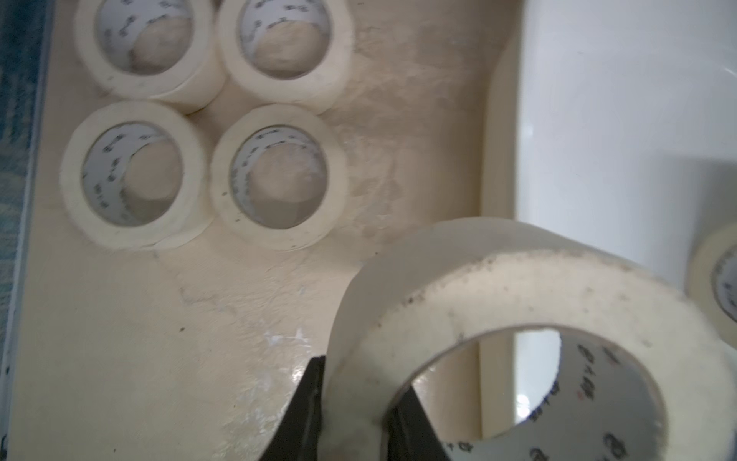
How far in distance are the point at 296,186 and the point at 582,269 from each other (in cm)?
22.1

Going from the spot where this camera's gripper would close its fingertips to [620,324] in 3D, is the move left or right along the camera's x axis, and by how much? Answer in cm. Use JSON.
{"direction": "right", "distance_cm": 6.4}

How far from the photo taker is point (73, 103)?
9.58 inches

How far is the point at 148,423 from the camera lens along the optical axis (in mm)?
229

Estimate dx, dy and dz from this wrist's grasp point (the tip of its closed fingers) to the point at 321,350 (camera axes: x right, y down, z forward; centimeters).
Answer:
(-3.5, 5.7, 14.0)

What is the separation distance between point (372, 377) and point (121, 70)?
0.985 ft

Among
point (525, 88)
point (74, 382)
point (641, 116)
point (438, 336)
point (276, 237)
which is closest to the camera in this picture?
point (438, 336)

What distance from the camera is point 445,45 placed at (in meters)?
0.258

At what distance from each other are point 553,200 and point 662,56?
17.6 centimetres

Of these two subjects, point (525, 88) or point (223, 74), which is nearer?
point (525, 88)

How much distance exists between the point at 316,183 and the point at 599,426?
224 mm

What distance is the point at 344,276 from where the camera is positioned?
0.242m

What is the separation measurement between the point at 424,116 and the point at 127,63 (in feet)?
0.934

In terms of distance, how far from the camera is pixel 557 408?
0.100 m

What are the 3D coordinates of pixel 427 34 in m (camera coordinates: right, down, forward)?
(0.069, -0.177, 0.258)

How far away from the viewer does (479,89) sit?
0.256 meters

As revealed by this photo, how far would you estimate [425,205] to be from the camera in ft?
0.814

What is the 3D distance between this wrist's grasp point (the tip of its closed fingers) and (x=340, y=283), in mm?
148

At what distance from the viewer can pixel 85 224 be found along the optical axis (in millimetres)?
205

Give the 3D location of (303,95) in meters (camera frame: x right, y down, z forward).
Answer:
(-0.046, -0.100, 0.215)

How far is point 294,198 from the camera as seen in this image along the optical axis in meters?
0.245

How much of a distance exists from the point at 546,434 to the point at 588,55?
317 mm

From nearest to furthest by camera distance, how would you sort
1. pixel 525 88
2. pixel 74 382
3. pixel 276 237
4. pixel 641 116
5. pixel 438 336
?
pixel 438 336, pixel 525 88, pixel 276 237, pixel 74 382, pixel 641 116

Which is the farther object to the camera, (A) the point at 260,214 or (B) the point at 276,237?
(A) the point at 260,214

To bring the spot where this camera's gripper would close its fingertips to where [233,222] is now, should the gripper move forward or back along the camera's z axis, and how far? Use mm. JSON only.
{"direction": "forward", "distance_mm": 113}

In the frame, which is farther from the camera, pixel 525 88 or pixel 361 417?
pixel 525 88

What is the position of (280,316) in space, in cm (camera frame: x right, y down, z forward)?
(-7.2, 7.9, 23.8)
